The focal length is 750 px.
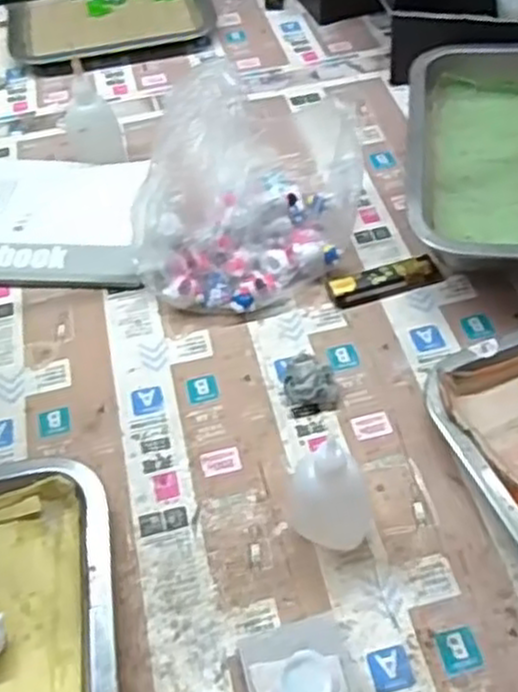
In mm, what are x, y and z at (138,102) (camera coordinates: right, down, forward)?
(-112, -227, 687)

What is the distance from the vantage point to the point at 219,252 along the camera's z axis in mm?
530

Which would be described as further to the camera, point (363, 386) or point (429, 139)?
point (429, 139)

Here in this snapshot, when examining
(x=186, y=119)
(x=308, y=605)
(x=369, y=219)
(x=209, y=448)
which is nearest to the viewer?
(x=308, y=605)

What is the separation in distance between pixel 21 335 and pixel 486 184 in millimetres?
362

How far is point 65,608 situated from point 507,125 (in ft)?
1.628

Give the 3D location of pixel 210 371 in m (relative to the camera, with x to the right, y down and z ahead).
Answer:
(-0.032, 0.015, 0.495)

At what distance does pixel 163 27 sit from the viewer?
29.71 inches

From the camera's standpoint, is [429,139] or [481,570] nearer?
[481,570]

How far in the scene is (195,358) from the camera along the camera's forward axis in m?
0.503

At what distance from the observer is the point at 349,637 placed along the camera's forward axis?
0.387 metres

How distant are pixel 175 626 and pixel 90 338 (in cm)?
20.2

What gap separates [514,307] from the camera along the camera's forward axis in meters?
0.519

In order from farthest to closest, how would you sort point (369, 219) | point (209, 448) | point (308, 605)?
point (369, 219) → point (209, 448) → point (308, 605)

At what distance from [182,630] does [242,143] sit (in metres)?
0.322

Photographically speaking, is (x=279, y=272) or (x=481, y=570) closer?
(x=481, y=570)

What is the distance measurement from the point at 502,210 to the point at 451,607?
29.2 cm

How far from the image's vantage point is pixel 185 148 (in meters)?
0.514

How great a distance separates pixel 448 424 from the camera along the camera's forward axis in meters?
0.440

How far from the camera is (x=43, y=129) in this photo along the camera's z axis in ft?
2.176

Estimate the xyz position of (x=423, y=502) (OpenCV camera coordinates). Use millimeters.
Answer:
(93, 87, 434)

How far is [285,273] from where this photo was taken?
1.724ft

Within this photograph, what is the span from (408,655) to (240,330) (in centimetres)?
22.7
